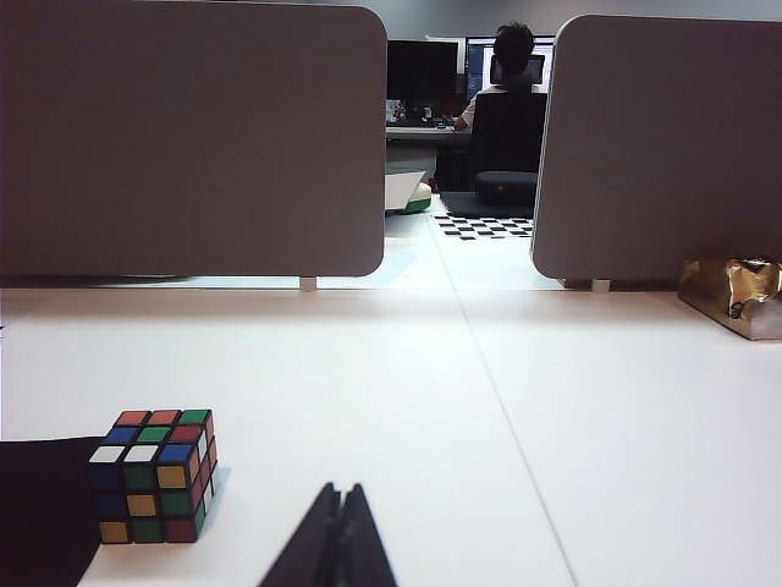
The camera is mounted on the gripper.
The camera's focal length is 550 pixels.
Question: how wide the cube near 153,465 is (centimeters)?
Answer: Approx. 7.5 cm.

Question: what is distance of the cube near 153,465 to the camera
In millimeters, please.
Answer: Approx. 314 mm.

